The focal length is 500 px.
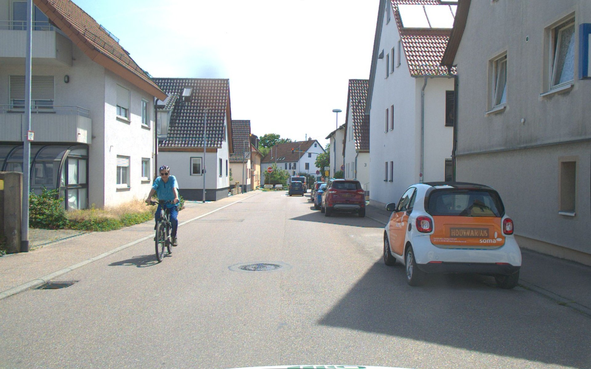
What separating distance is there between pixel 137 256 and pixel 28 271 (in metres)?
2.41

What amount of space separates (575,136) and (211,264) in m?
7.08

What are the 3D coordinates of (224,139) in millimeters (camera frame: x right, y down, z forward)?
(-6503, -3445, 42831)

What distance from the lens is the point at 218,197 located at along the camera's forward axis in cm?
3919

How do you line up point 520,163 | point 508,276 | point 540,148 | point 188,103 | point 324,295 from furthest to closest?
point 188,103 → point 520,163 → point 540,148 → point 508,276 → point 324,295

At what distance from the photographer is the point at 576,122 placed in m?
9.18

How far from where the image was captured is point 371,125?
31.8 meters

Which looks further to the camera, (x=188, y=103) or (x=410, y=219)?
(x=188, y=103)

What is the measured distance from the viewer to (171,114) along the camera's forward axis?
39.7 meters

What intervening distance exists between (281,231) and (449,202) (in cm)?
845

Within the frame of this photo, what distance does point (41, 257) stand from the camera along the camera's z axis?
9.80m

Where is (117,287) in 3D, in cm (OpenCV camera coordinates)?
(-267, 147, 723)

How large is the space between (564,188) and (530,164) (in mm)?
1338

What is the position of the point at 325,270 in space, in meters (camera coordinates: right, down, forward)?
(0.44, 1.48, 8.62)

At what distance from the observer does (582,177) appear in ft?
29.0

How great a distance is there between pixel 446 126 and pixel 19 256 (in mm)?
16574

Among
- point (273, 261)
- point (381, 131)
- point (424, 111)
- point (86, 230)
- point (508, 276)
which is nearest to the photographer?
point (508, 276)

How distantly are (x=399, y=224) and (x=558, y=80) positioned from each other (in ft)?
16.7

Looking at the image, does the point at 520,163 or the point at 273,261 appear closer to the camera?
the point at 273,261

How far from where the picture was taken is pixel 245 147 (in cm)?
6748

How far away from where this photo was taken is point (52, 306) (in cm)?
628

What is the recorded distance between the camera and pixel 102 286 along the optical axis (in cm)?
744

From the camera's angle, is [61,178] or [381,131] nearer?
[61,178]
